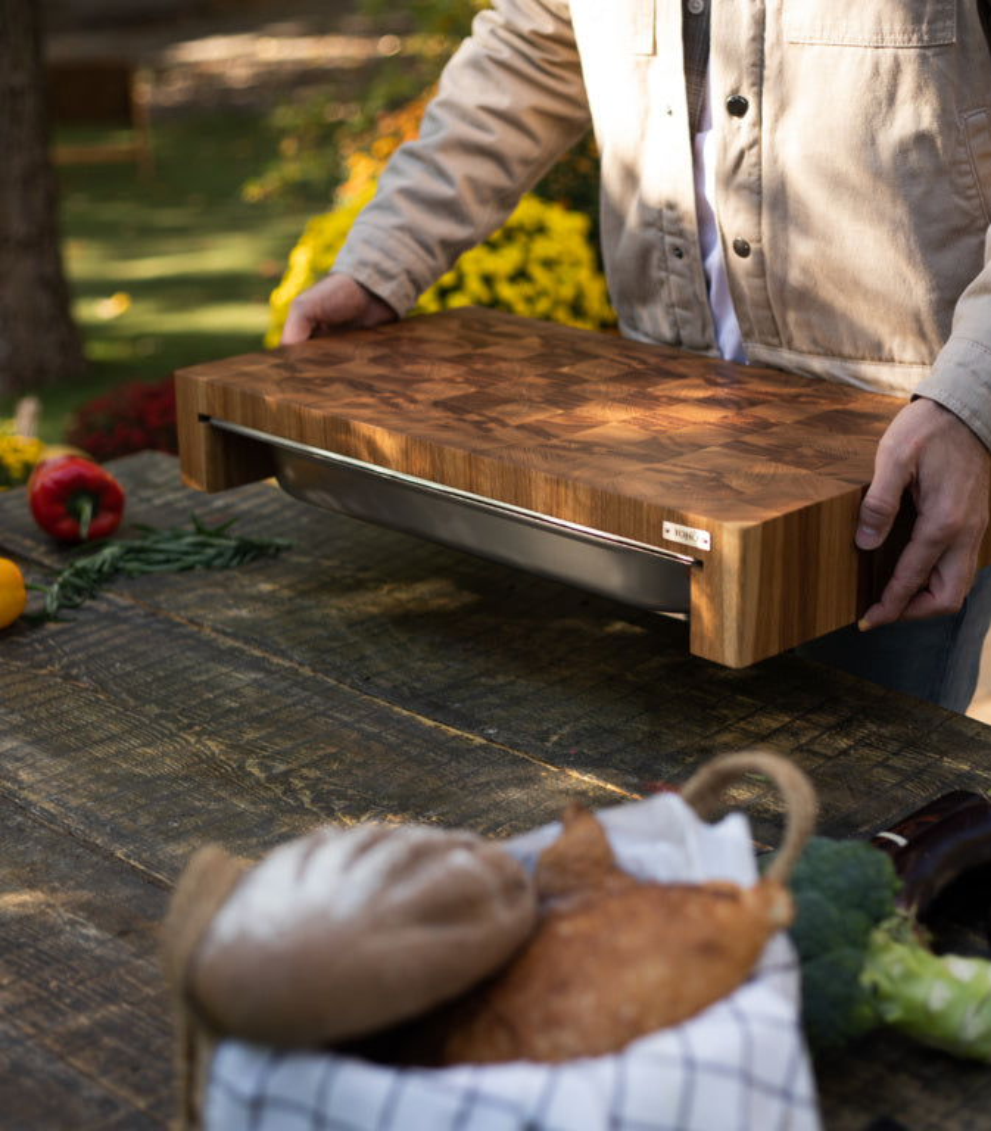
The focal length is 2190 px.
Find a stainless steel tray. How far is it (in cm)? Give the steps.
Pixel: (479, 525)
Edge pixels: (214, 423), (686, 591)
Size in pixels = √((686 − 214)² + (591 − 423)²) = 501 px
Actual size ≈ 34.4 cm
Distance from the camera = focal length × actual size ÷ size in pixels = 2190 × 34.4 ÷ 501 = 150.4 cm
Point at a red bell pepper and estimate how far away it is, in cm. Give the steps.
Pixel: (75, 498)
Edge pixels: (30, 476), (120, 522)
Size in pixels = √((120 − 30)² + (522 − 476)²) = 101 px
Actual size ≈ 8.5 cm
Distance from the camera = focal length × actual size ÷ size in pixels = 2190 × 8.5 ÷ 101 = 184.3 cm
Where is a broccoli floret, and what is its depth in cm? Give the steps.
Pixel: (838, 934)
Edge pixels: (831, 1046), (844, 841)
Size in pixels = √((844 − 831)² + (1046 − 841)²) = 205 px
Actual size ≈ 10.7 cm
Distance from the camera = focal length × actual size ÷ size in pixels = 2190 × 10.7 ÷ 205 = 114.3 cm
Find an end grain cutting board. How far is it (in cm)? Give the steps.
Pixel: (583, 451)
Edge pixels: (177, 374), (854, 516)
Size in pixels = √((854 − 177)² + (516 − 374)²) = 692 px
Actual size ≈ 47.6 cm
Distance from the camera = focal length × actual size ÷ size in pixels = 2190 × 47.6 ÷ 692 = 150.6 cm
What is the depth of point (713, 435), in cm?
149.1
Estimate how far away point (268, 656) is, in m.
1.615
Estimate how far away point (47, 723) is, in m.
1.521
